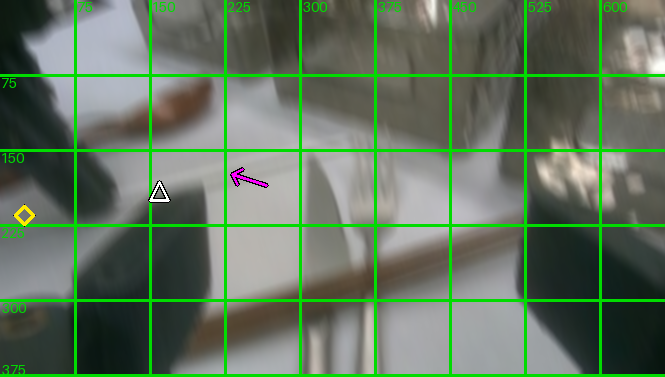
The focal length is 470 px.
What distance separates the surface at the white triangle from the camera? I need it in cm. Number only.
27.9
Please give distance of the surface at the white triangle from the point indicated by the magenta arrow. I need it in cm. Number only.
4.5
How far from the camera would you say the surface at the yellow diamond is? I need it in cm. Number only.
27.4
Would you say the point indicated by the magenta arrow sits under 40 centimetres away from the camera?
yes
